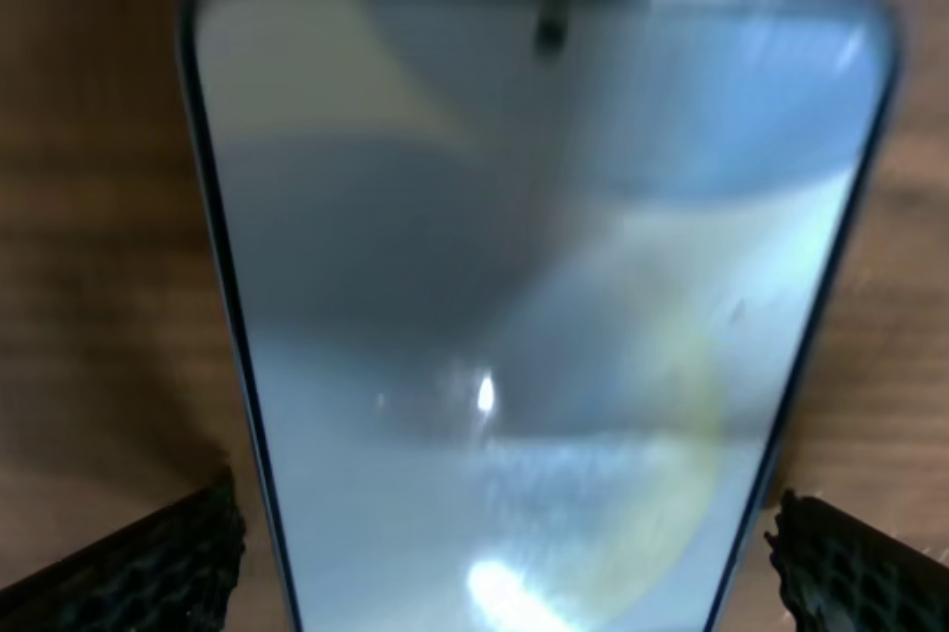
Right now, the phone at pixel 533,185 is 55 millimeters from the gripper tips.
